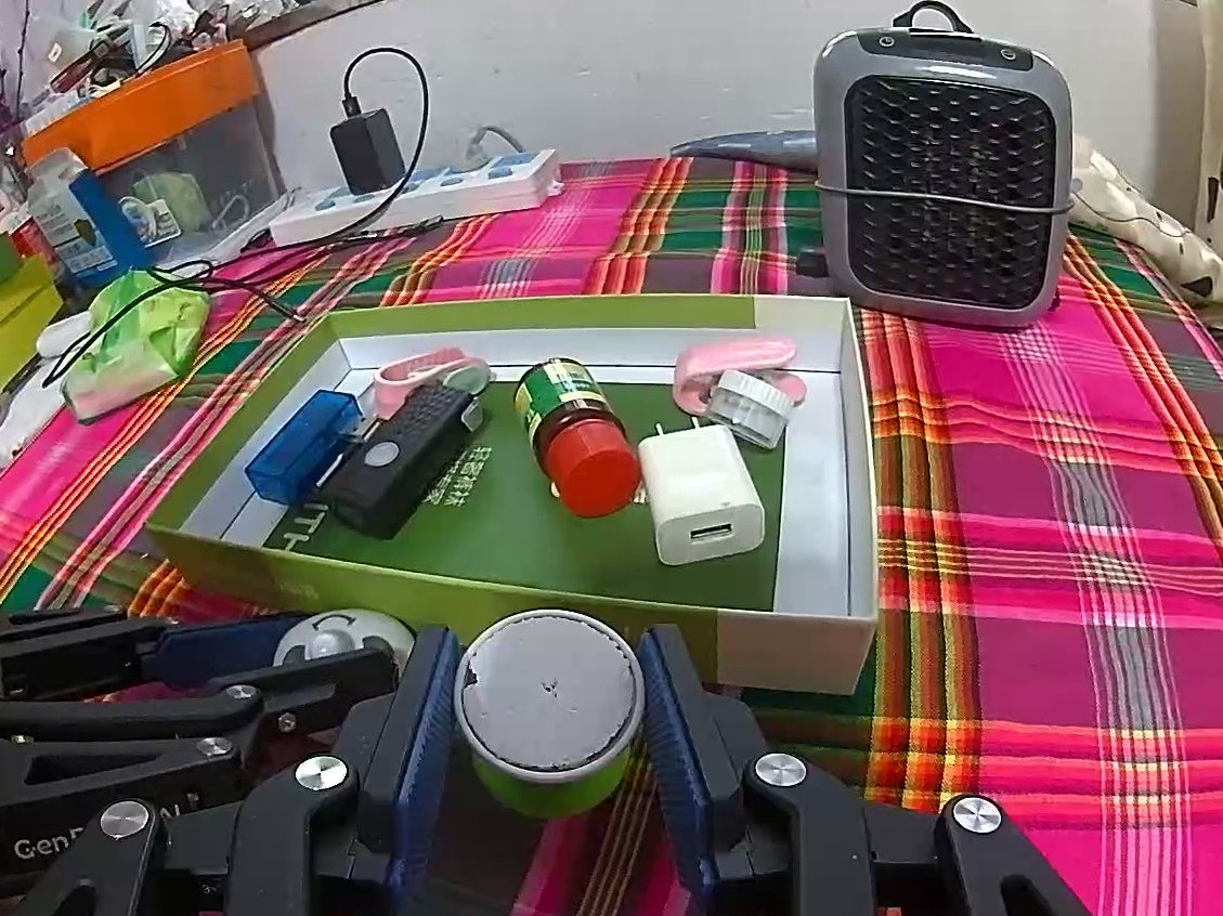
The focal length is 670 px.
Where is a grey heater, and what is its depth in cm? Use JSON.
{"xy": [939, 129], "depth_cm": 20.3}
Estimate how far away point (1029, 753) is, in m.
0.126
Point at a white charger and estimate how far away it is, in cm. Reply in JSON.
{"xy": [705, 506], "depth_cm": 18.6}
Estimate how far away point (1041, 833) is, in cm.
11.0
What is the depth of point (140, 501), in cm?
29.3
